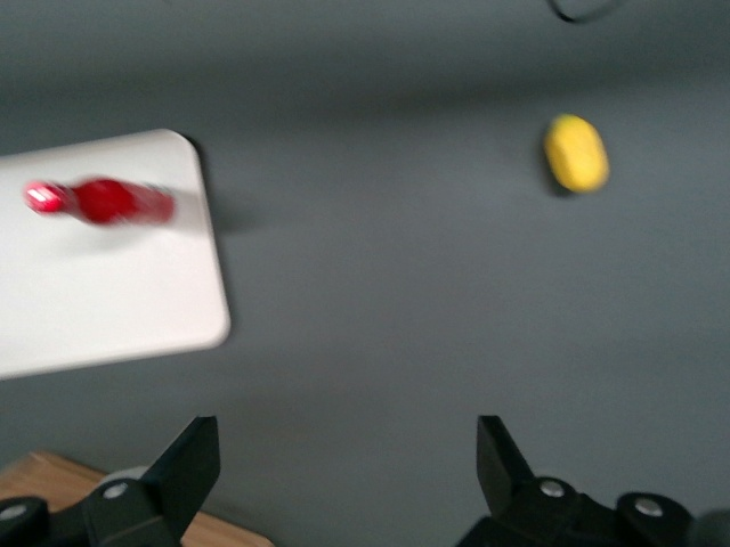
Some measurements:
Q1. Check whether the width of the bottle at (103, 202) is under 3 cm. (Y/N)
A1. N

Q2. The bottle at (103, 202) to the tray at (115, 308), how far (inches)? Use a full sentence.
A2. The distance of the bottle at (103, 202) from the tray at (115, 308) is about 7.8 in.

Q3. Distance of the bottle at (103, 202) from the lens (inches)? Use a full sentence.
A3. The bottle at (103, 202) is at a depth of 15.7 in.

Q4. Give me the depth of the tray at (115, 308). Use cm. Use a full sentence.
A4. In this image, the depth of the tray at (115, 308) is roughly 54.7 cm.

